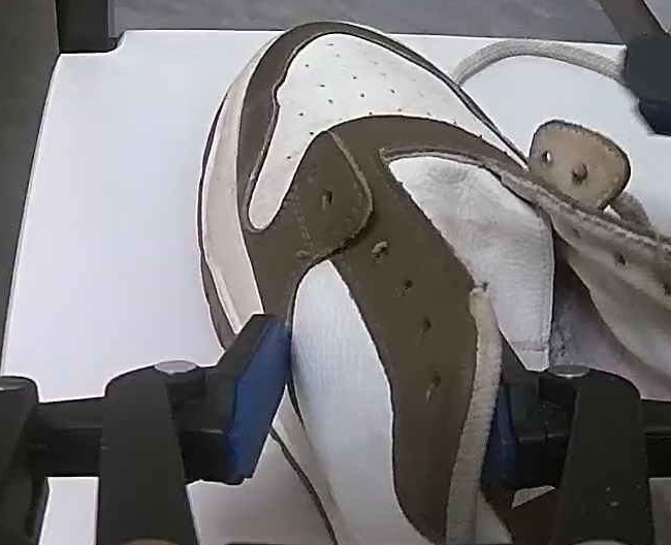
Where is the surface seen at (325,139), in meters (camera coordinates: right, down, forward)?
(-0.002, -0.029, 0.167)

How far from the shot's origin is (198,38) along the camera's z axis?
303 millimetres

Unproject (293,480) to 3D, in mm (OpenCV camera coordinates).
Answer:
(-12, 57, 206)

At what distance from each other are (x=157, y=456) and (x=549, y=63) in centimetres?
29.6

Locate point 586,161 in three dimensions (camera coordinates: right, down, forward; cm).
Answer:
(6.2, -2.6, 18.2)

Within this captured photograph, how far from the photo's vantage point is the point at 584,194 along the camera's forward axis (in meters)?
0.179

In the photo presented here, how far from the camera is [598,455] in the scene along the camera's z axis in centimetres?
7.8

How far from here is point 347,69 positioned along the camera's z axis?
0.695 ft

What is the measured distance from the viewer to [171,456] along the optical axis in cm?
8.1

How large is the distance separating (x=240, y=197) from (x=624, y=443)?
121 millimetres

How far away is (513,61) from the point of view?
1.067 ft

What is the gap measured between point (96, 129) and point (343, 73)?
0.344ft

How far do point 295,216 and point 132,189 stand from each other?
113mm

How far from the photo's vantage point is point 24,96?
2.591ft

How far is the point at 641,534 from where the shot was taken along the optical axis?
0.065m

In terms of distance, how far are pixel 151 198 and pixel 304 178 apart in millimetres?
104

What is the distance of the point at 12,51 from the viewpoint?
82.0 centimetres

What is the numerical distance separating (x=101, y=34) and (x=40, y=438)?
0.760ft
